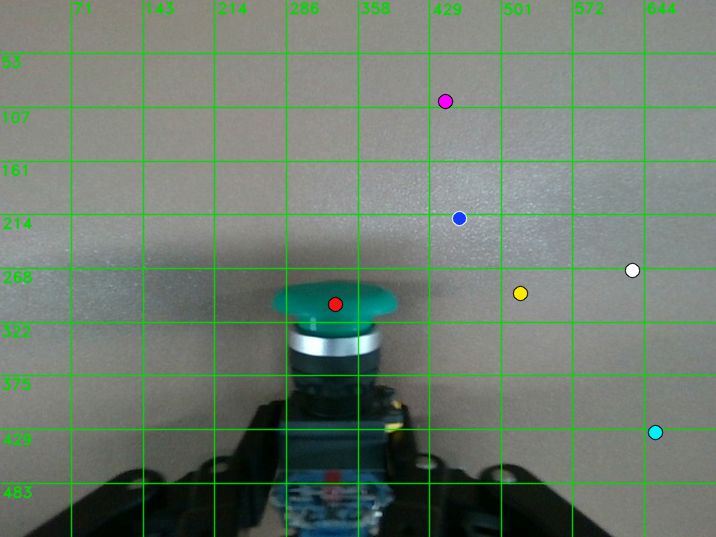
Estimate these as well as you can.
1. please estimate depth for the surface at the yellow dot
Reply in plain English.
154 mm.
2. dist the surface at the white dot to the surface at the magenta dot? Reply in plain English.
The distance is about 89 mm.
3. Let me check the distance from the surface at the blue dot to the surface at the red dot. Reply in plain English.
Roughly 55 mm.
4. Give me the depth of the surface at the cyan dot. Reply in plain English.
It's 156 mm away.
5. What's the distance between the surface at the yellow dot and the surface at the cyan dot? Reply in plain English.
Somewhere around 71 mm.
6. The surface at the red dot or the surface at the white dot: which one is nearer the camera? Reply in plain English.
The surface at the red dot, it seems.
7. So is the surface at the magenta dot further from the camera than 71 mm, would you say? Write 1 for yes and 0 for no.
1
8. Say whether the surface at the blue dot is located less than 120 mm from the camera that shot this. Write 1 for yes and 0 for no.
0
